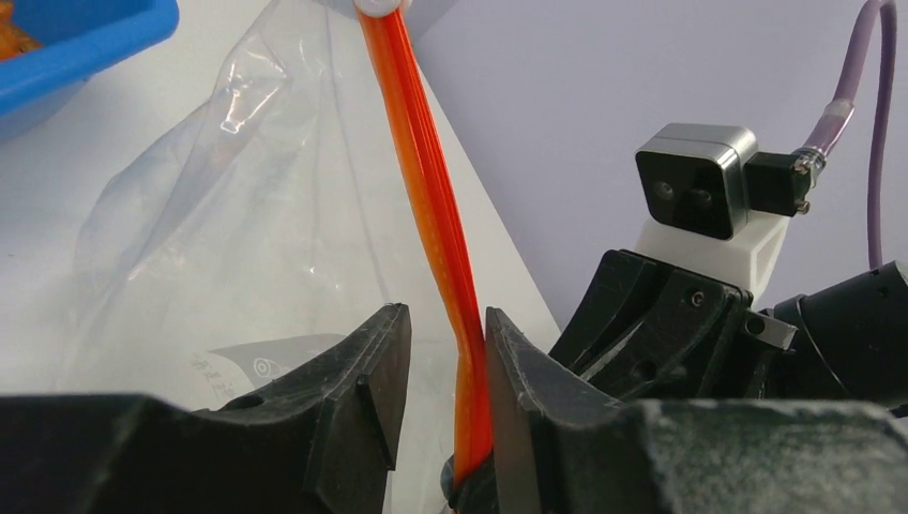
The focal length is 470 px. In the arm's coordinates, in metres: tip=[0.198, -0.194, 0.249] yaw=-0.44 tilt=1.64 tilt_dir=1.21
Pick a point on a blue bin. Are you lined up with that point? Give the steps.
Blue bin: at (58, 72)
Where the gripper would land if it went straight down: (142, 487)
Offset right in the picture: about -0.146 m
Offset up in the picture: about 0.119 m
Picture right, in the arm's axes = (cos(yaw), sin(yaw)) = (cos(-0.44), sin(-0.44)) = (0.905, -0.426)
Picture up, in the arm's axes = (-sin(yaw), cos(yaw)) = (0.426, 0.905)
Move = offset right * picture right + offset up * picture up = -0.146 * (0.905, -0.426) + 0.119 * (0.426, 0.905) = (-0.081, 0.170) m
Goal = tip + move = (0.198, -0.194) + (-0.081, 0.170) = (0.117, -0.024) m
Length of the move = sqrt((-0.081)^2 + 0.170^2) = 0.188 m
Lined up (within 0.02 m)? 0.188 >= 0.02, so no
